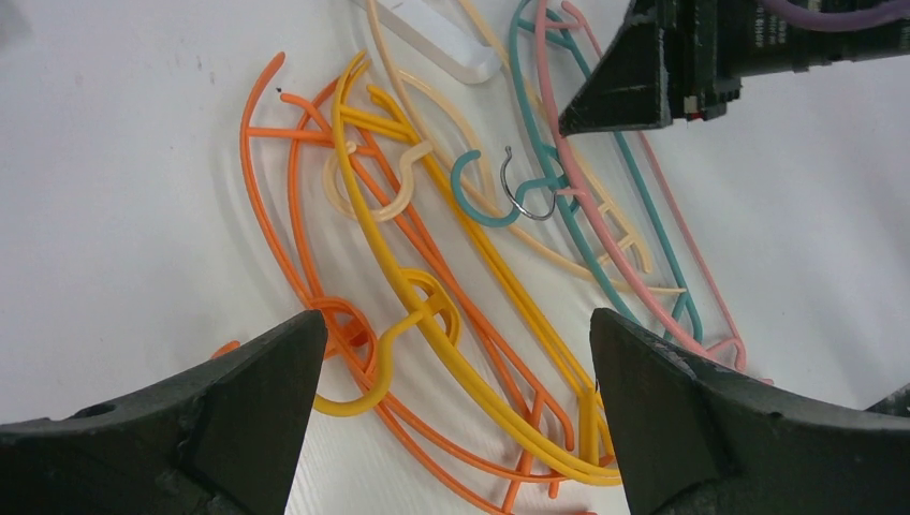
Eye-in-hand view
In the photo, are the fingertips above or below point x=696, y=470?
Above.
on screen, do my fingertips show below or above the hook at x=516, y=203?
Below.
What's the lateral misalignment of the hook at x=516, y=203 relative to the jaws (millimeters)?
Right 48 mm.
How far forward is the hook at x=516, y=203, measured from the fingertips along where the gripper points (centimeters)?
Approximately 19.5 cm.
